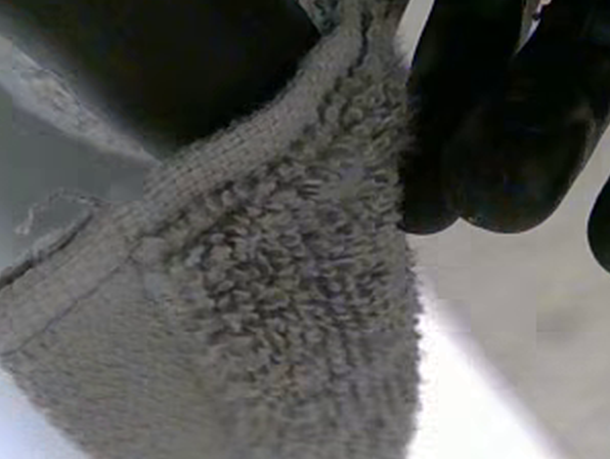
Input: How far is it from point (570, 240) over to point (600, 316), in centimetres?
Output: approx. 6.1 cm
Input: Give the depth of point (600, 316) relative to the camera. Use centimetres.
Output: approx. 57.3 cm
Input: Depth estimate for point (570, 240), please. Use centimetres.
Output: approx. 58.5 cm
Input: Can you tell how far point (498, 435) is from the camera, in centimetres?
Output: approx. 53.7 cm
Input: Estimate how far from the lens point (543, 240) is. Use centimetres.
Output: approx. 59.8 cm
